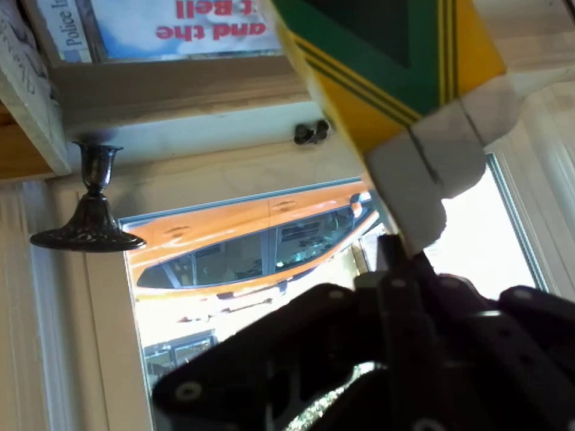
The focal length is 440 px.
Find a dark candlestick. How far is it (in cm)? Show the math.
Position in the image: (88, 207)
Opposite edges: (86, 252), (96, 142)
Apparent size = √((96 - 86)² + (252 - 142)²) = 110 px
True size ≈ 9.8 cm
Distance from the camera = focal length × true size / apparent size = 440 × 9.8 / 110 = 39.2 cm
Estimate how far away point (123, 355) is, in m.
0.415
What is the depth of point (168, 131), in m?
0.428
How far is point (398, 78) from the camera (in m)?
0.125
